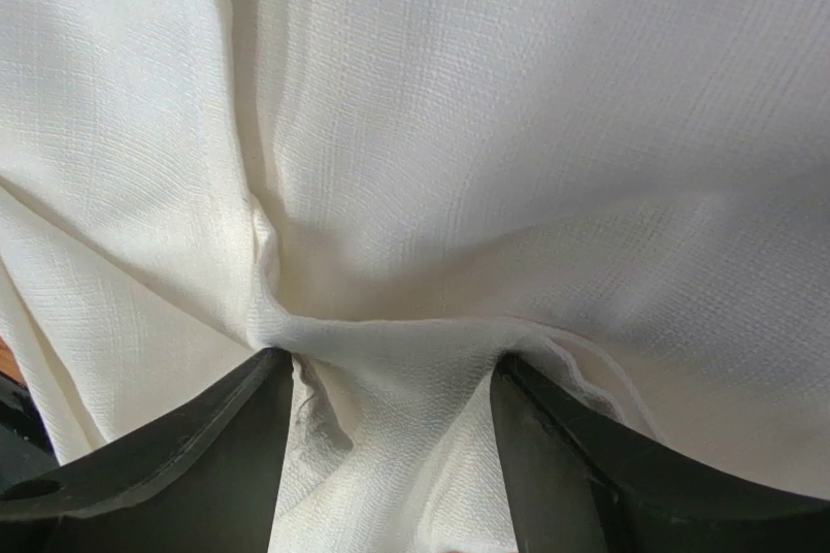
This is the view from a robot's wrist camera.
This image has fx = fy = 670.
Q1. How far ahead along the tool axis is the napkin at (679,119) from the TCP? Answer in a sentence.
A1. In the gripper's forward direction, the gap from the tips to the napkin at (679,119) measures 0.7 cm.

Q2. quick check: the napkin at (679,119) left or right of the tool tip
Answer in a sentence.
A2. With the gripper as reference, the napkin at (679,119) sits to the right.

